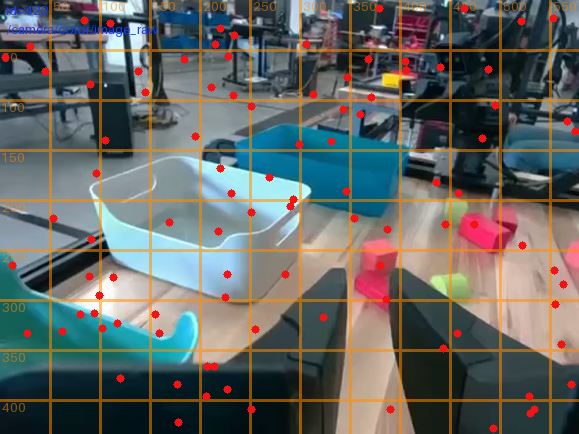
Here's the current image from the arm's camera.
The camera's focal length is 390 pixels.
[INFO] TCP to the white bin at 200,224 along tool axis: 0.362 meters
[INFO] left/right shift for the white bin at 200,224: 0.183 meters to the left
